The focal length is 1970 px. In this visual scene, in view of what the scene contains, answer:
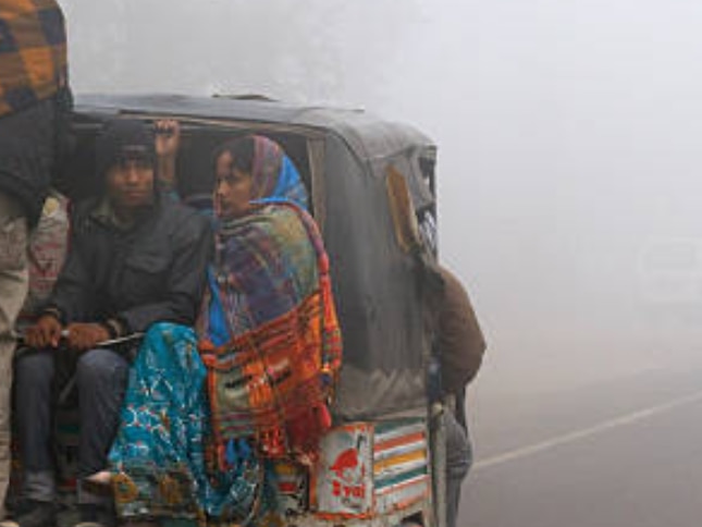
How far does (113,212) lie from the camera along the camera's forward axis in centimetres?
681

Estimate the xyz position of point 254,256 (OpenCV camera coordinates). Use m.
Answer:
(-0.32, -0.02, 6.47)

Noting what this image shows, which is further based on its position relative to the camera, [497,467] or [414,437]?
[497,467]

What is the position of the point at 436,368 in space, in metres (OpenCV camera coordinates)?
(0.34, 0.42, 7.88)

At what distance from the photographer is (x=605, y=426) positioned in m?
20.3

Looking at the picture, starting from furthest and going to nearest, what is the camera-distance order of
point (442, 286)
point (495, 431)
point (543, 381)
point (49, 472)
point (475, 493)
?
point (543, 381) → point (495, 431) → point (475, 493) → point (442, 286) → point (49, 472)

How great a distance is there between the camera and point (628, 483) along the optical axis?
15.1 metres

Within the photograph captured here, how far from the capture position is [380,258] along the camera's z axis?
6.90 metres

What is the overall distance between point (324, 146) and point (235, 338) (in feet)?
2.72

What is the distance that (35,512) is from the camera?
20.6ft

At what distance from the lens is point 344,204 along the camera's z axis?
678cm

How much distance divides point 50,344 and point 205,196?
98 centimetres

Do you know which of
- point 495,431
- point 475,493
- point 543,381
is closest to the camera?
point 475,493

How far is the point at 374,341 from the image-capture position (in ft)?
22.0

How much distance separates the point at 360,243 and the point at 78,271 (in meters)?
0.97

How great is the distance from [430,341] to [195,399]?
1729mm

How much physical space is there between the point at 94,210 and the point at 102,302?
332 mm

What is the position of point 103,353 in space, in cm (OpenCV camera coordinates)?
(-79, 29, 631)

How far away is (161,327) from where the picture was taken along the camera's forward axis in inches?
251

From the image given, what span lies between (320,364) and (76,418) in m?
0.83

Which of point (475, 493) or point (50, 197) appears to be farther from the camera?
point (475, 493)

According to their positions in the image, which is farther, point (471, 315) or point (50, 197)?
point (471, 315)

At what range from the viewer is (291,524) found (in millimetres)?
6284
